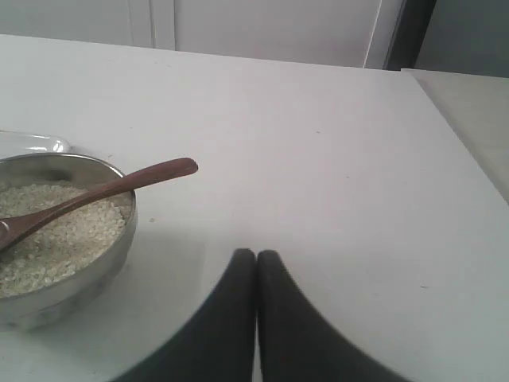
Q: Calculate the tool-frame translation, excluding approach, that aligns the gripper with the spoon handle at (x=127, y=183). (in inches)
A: It's 3.5 in left and 1.4 in down.
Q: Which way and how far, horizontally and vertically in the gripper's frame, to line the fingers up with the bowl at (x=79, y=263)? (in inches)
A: It's 4.5 in left and 3.0 in down in the gripper's frame.
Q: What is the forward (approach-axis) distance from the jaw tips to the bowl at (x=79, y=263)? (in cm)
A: 12.5 cm in the pointing direction.
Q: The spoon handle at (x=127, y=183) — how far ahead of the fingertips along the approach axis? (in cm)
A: 16.7 cm.
